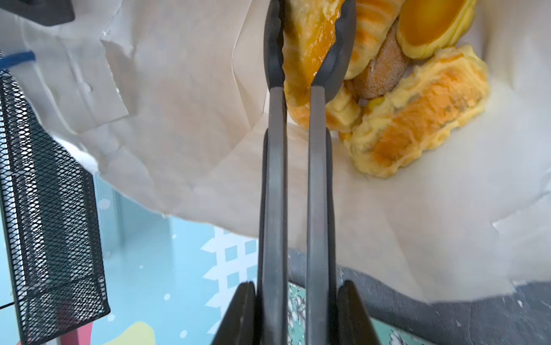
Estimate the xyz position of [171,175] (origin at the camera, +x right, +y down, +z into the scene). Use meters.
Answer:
(-0.069, 0.001, 0.190)

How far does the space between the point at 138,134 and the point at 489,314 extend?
37.0 cm

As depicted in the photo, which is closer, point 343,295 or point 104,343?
point 343,295

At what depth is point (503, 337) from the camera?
0.915 feet

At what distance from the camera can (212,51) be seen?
231mm

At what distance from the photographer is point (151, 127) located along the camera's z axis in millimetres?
187

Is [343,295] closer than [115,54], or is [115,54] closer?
[343,295]

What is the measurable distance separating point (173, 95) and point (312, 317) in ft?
0.587

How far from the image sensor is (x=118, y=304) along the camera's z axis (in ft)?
1.878

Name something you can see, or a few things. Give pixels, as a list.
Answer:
- paper bag (534, 120)

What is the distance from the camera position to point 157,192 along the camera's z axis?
17.9cm

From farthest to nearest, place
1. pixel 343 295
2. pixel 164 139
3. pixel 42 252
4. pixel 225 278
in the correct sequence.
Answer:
1. pixel 225 278
2. pixel 42 252
3. pixel 164 139
4. pixel 343 295

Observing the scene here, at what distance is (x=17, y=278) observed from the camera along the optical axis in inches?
14.18

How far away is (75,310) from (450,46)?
1.677 feet

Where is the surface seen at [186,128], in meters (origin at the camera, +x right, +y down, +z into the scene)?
(-0.067, -0.032, 0.212)

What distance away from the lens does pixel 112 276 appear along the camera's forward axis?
1.848 feet

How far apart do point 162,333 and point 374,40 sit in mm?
656

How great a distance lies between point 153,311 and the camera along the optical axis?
0.606 metres
